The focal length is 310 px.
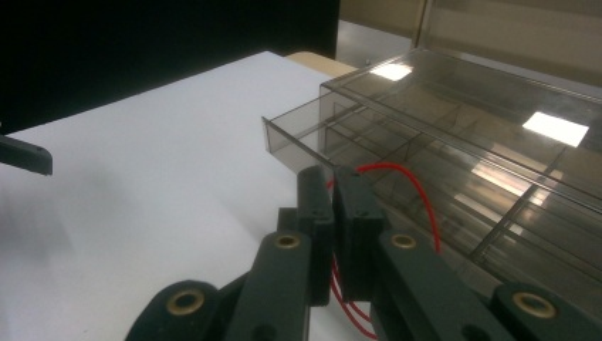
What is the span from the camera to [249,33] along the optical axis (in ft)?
3.335

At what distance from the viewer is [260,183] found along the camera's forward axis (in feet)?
1.012

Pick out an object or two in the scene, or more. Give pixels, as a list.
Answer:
- thin red wire (406, 174)
- smoky clear organiser box (456, 142)
- drawer (298, 131)

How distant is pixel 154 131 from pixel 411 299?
389 millimetres

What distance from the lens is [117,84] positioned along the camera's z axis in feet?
2.525

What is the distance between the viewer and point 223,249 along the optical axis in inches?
9.91

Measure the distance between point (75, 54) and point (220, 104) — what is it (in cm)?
49.6

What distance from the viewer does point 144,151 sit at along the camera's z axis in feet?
1.147

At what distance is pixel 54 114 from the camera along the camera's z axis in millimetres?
696

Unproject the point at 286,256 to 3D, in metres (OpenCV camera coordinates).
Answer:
(-0.003, 0.018, 0.064)

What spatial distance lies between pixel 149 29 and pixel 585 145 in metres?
0.877

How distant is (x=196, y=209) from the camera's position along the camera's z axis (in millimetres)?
284

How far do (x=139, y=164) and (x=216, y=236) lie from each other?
140mm

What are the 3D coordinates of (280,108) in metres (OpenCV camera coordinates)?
(-0.027, -0.083, 0.415)

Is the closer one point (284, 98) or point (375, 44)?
point (284, 98)

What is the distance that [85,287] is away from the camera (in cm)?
22.8

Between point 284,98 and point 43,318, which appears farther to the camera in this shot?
point 284,98

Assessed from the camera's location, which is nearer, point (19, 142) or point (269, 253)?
point (269, 253)
